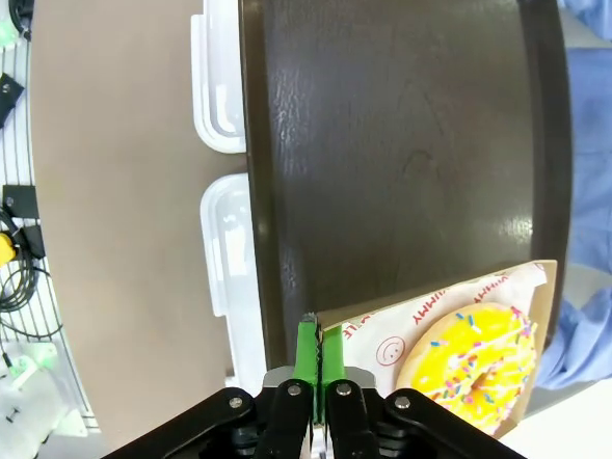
Seen from the camera, point [221, 406] lies at a depth of 0.093 metres.
Seen from the camera, the yellow donut at [470, 360] lies at a depth of 0.154 metres.
Seen from the camera, point [392, 311] lies at a depth of 0.155 metres.
Seen from the camera, point [201, 251] lies at a depth of 0.481 metres.
Seen from the camera, point [147, 112] lies at a depth of 0.435 metres.
Seen from the camera, point [537, 232] lies at a depth of 0.285 metres.
Taking depth into account, the yellow donut at [470, 360] and point [221, 406] are 0.116 metres apart.
